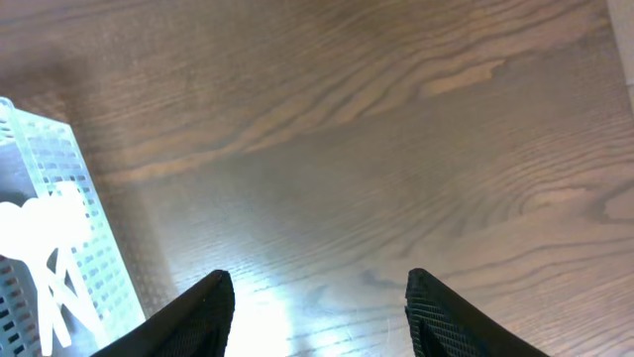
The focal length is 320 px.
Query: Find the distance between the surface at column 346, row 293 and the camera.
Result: roughly 39.5 centimetres
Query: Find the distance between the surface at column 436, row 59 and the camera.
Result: roughly 39.2 centimetres
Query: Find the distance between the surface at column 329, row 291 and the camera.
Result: roughly 39.3 centimetres
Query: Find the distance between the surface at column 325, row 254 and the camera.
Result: roughly 39.1 centimetres
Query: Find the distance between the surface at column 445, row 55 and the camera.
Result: roughly 39.3 centimetres
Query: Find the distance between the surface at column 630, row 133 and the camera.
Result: roughly 42.0 centimetres
